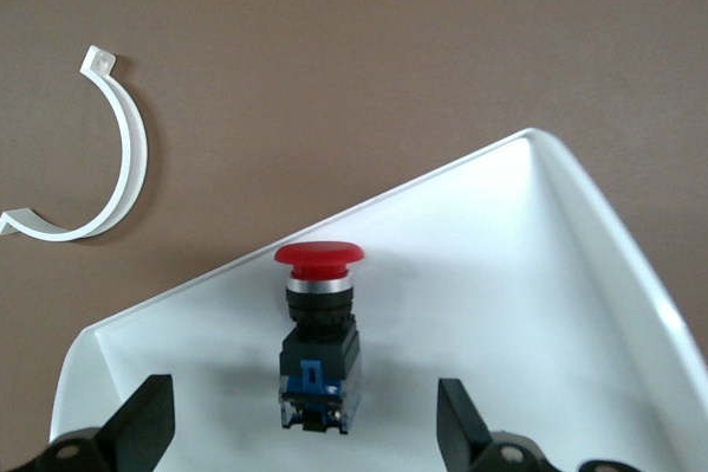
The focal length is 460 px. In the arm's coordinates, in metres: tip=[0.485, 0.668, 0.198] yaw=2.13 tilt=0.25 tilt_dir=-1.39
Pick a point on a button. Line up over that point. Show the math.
Button: pixel (317, 329)
Spot straight below the gripper: (331, 362)
Offset right in the picture: about -0.008 m
Offset up in the picture: about 0.011 m
Picture right, in the arm's axes = (cos(yaw), sin(yaw)) = (cos(2.13), sin(2.13)) = (-0.531, 0.848)
Picture up, in the arm's axes = (-sin(yaw), cos(yaw)) = (-0.848, -0.531)
Move = offset right * picture right + offset up * picture up = -0.008 * (-0.531, 0.848) + 0.011 * (-0.848, -0.531) = (-0.005, -0.013) m
Goal = tip + move = (0.485, 0.668) + (-0.005, -0.013) = (0.480, 0.655) m
Length of the move = sqrt((-0.005)^2 + (-0.013)^2) = 0.014 m
Lined up before moving (within 0.02 m)? 0.014 < 0.02, so yes
